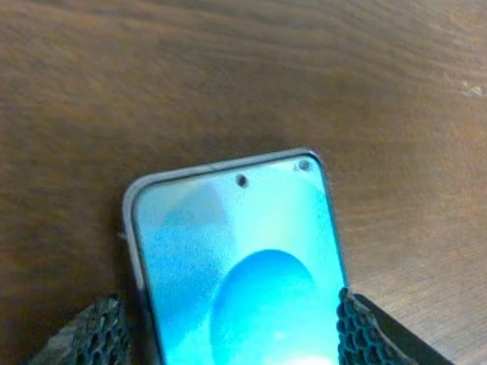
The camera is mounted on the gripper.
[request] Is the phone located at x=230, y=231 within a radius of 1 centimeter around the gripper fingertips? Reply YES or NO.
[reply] NO
